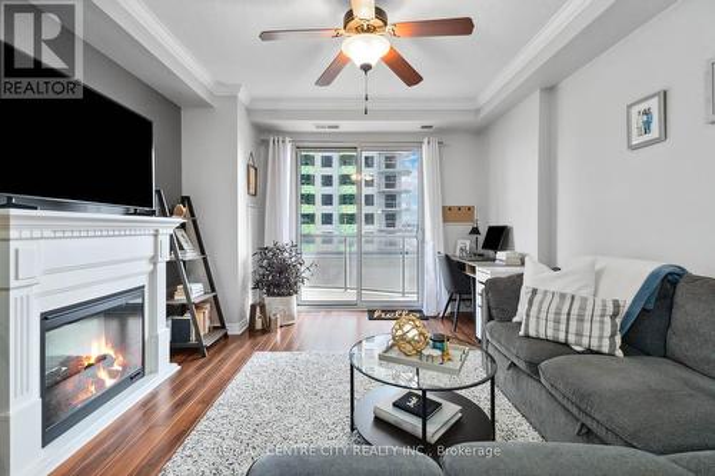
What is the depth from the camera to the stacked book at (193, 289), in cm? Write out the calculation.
Edges: (174, 292), (204, 290)
Actual span across the line of sight ≈ 29.0 cm
Apparent span = √((204 − 174)² + (292 − 290)²) = 30 px
Focal length ≈ 360 px
Distance = focal length × actual span ÷ apparent span = 360 × 29.0 ÷ 30 = 348.0 cm
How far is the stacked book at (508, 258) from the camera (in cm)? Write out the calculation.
Edges: (495, 257), (524, 258)
Actual span across the line of sight ≈ 29.0 cm
Apparent span = √((524 − 495)² + (258 − 257)²) = 29 px
Distance = focal length × actual span ÷ apparent span = 360 × 29.0 ÷ 29 = 360.0 cm
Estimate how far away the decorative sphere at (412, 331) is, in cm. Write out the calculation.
Edges: (410, 312), (410, 356)
Actual span across the line of sight ≈ 22.3 cm
Apparent span = 356 − 312 = 44 px
Distance = focal length × actual span ÷ apparent span = 360 × 22.3 ÷ 44 = 182.5 cm
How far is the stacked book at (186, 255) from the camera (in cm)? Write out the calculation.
Edges: (171, 255), (202, 255)
Actual span across the line of sight ≈ 29.9 cm
Apparent span = 202 − 171 = 31 px
Distance = focal length × actual span ÷ apparent span = 360 × 29.9 ÷ 31 = 347.2 cm
